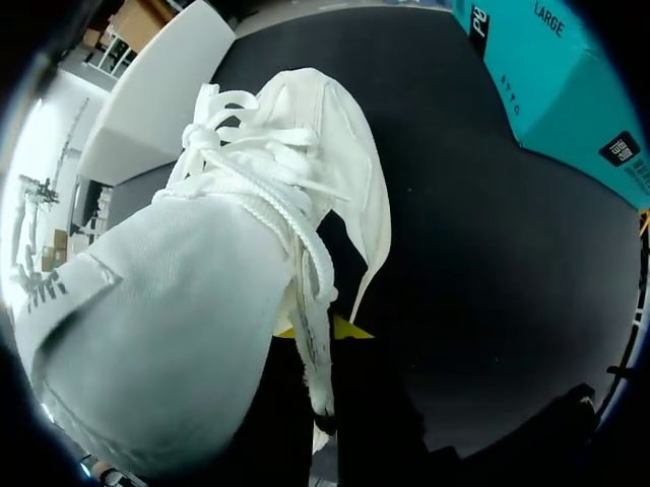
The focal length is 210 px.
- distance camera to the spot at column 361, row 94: 17.4 centimetres
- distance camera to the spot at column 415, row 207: 15.1 centimetres
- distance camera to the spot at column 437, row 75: 15.3 centimetres
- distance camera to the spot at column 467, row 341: 12.7 centimetres
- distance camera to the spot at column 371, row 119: 16.8 centimetres
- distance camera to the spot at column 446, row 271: 14.0 centimetres
